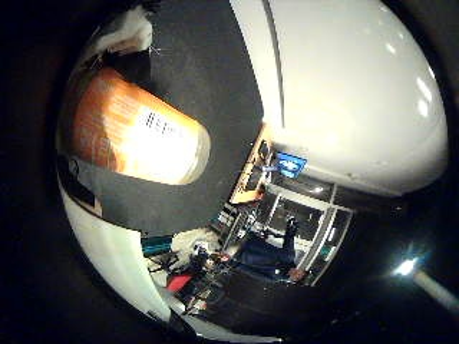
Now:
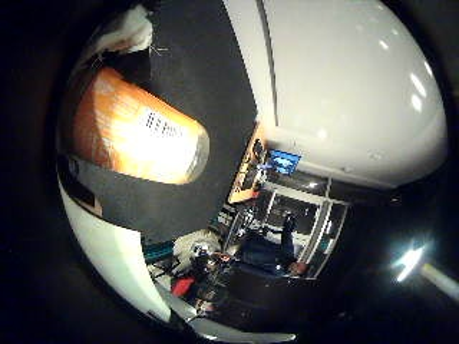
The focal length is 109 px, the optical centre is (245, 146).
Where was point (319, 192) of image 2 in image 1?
[323, 198]
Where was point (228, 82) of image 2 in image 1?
[233, 83]
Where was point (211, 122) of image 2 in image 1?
[213, 123]
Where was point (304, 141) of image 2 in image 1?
[310, 144]
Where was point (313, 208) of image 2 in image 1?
[317, 213]
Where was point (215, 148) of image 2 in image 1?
[217, 149]
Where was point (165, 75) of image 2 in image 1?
[167, 75]
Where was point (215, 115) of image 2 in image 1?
[219, 116]
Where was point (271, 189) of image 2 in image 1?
[275, 192]
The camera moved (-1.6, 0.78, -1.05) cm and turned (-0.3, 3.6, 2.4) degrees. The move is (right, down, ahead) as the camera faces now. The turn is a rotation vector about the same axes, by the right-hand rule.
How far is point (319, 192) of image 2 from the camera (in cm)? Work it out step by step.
In image 1: (323, 198)
Lens distortion: too large to triangulate
Estimated depth ~ 208.0 cm
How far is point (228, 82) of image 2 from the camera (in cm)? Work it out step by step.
In image 1: (233, 83)
Lens distortion: too large to triangulate
Estimated depth ~ 47.7 cm
